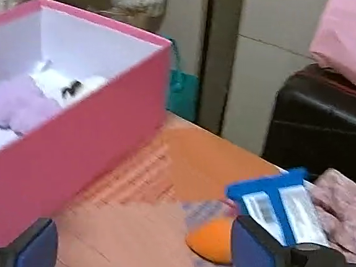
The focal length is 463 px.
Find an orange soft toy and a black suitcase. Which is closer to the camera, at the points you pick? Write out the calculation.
Orange soft toy: at (210, 241), depth ≈ 37.2 cm
Black suitcase: at (349, 140), depth ≈ 86.0 cm
Compare the depths: 37.2 < 86.0
Closer to the camera: orange soft toy
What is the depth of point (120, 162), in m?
0.486
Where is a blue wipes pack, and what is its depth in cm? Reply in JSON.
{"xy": [280, 202], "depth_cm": 37.7}
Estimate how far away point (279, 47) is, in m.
1.115
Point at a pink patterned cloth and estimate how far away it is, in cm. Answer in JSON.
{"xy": [349, 212], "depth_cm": 38.5}
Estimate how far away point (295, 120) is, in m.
0.929
